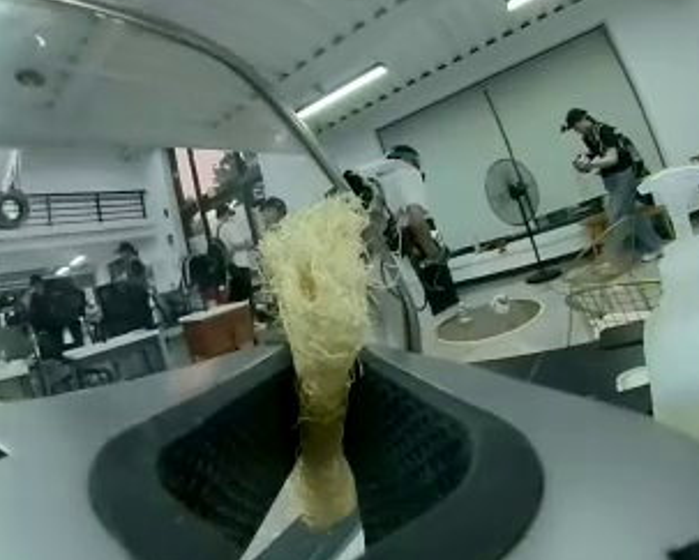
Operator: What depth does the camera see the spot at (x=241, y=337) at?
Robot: Its depth is about 3.78 m.
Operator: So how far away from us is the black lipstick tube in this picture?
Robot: The camera can't see the black lipstick tube from here.
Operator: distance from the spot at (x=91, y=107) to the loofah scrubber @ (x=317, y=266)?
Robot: The distance is about 3.93 m.
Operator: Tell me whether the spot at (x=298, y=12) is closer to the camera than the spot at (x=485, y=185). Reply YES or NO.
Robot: YES
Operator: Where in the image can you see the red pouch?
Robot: No red pouch in view, so I can't say.
